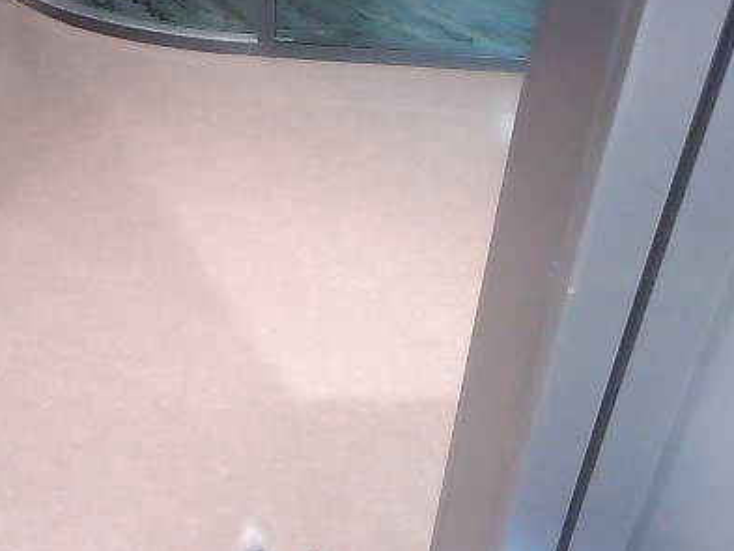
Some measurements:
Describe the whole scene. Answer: A pale, pinkish surface fills most of the view, with soft patches of light and shadow on it. Grey, metal-looking uprights with a dark groove slant down the right side. Along the top is a dark, curved edge with streaky teal panels behind it.
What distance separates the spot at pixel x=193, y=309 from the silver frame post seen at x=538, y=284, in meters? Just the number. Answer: 1.32
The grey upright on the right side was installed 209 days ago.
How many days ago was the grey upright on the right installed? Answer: 209 days ago
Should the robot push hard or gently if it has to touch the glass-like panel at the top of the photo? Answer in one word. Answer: Gently
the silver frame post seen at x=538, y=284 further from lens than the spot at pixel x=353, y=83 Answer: no
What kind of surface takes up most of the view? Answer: A plain, pale pinkish floor
